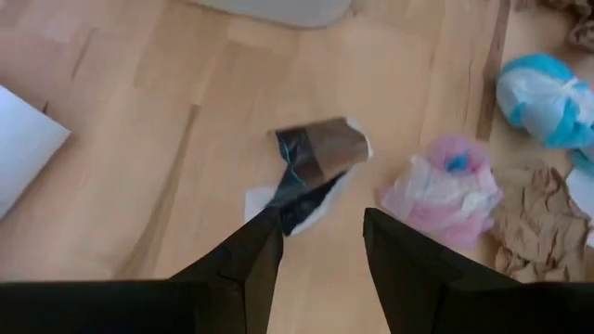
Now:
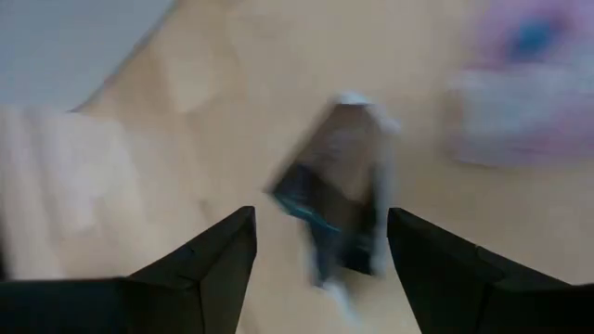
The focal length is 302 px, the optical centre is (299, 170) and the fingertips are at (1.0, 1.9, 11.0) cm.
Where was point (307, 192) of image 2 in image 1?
[298, 151]
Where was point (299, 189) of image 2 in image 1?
[295, 148]
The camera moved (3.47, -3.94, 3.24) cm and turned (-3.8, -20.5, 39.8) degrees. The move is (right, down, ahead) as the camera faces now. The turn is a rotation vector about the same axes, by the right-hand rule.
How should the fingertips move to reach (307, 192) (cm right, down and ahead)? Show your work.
Same point in image 1: (298, 151)
Lens distortion: small
Corrected for the turn = (298, 151) rotated by (3.8, 20.5, -39.8) degrees = (382, 98)
Disparity in y = 98 - 192 = -94 px
Pixels from centre = 98 - 170 = -72 px
Depth = (focal length * move down - pixels from centre * move ahead) / disparity = (302 * (-3.94) - (-72) * 3.24) / (-94) = (-1189.88 - (-233.28)) / (-94) = -956.6 / (-94) = 10.2 cm
Right of the camera = (x - centre x) * depth / focal length = (307 - 299) * 10.2 / 302 = 0.3 cm
Down from the camera = (y - centre y) * depth / focal length = (192 - 170) * 10.2 / 302 = 0.7 cm
Offset = (right, down, depth) - fingertips = (0.3, 0.7, 10.2) - (1.0, 1.9, 11.0) = (-0.7, -1.2, -0.8) cm
Would the fingertips close on that exact spot? maybe
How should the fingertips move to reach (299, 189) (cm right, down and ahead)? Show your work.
Same point in image 1: (295, 148)
Lens distortion: small
Corrected for the turn = (295, 148) rotated by (3.8, 20.5, -39.8) degrees = (377, 98)
Disparity in y = 98 - 189 = -91 px
Pixels from centre = 98 - 170 = -72 px
Depth = (focal length * move down - pixels from centre * move ahead) / disparity = (302 * (-3.94) - (-72) * 3.24) / (-91) = (-1189.88 - (-233.28)) / (-91) = -956.6 / (-91) = 10.5 cm
Right of the camera = (x - centre x) * depth / focal length = (299 - 299) * 10.5 / 302 = 0.0 cm
Down from the camera = (y - centre y) * depth / focal length = (189 - 170) * 10.5 / 302 = 0.7 cm
Offset = (right, down, depth) - fingertips = (0.0, 0.7, 10.5) - (1.0, 1.9, 11.0) = (-1.0, -1.2, -0.5) cm
Would the fingertips close on that exact spot? maybe
